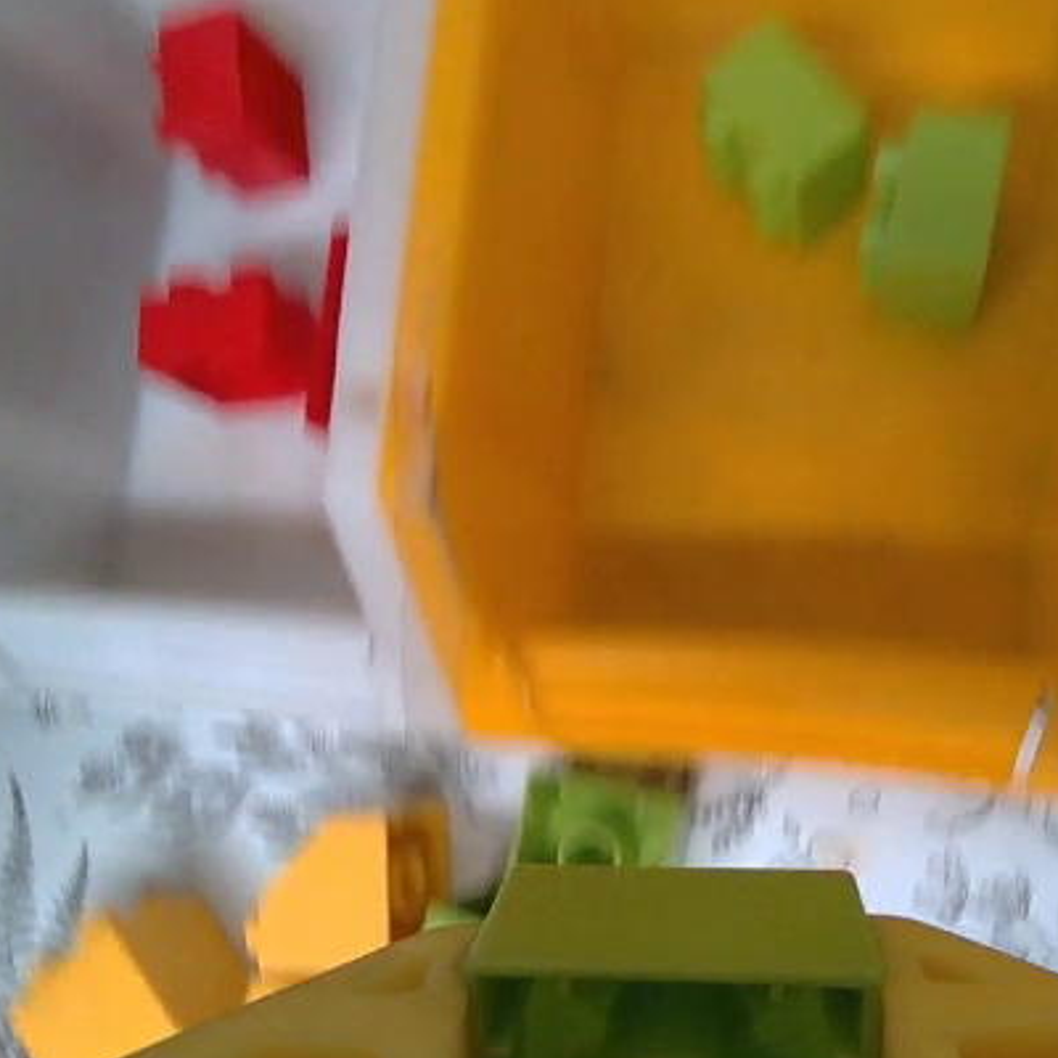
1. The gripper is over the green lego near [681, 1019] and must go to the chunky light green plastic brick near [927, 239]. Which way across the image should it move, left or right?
Right.
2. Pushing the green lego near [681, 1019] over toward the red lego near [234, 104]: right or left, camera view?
Left.
